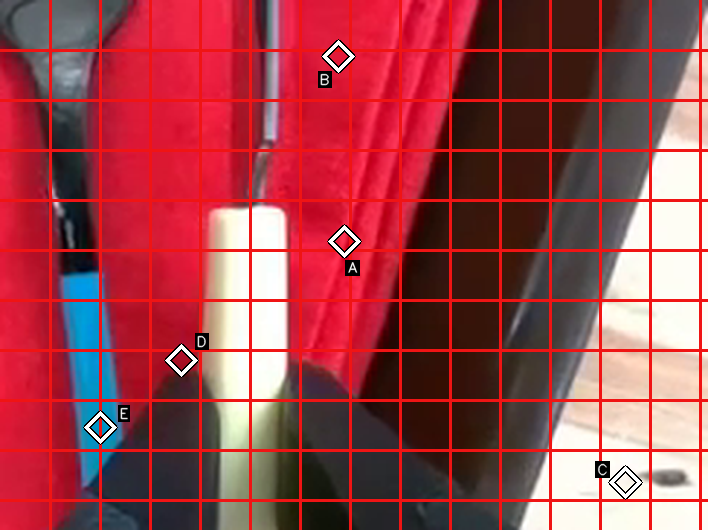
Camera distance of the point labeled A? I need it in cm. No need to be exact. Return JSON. {"result_cm": 13}
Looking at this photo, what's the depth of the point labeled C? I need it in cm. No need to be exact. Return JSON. {"result_cm": 15}
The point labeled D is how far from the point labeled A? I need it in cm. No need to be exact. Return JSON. {"result_cm": 3}
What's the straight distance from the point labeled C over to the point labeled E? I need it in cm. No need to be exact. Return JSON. {"result_cm": 8}
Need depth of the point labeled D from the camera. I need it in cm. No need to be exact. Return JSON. {"result_cm": 13}
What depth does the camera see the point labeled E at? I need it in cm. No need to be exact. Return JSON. {"result_cm": 13}
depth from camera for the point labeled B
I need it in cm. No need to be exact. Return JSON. {"result_cm": 13}
